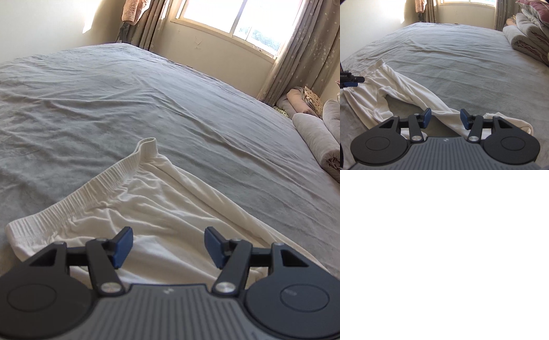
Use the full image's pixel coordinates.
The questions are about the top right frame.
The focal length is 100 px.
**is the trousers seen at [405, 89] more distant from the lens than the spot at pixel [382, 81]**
no

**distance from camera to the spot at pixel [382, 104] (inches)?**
Estimated at 7.2 in.

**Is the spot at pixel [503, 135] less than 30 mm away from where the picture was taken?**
no

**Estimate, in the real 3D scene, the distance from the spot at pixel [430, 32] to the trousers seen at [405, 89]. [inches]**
My estimate is 28.6 in.

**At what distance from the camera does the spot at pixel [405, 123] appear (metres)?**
The camera is 0.082 m from the spot at pixel [405, 123].

